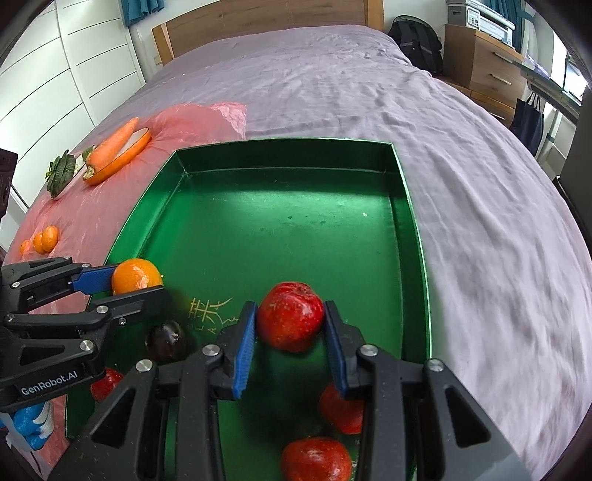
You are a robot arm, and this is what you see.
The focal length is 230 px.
The horizontal direction the dark round fruit seen at (166, 341) must move in the image to reach the red apple is right.
Shifting the gold lettering seen at (208, 309) onto where the dark round fruit seen at (166, 341) is means going, along the camera's axes, 0.018 m left, 0.014 m down and 0.030 m back.
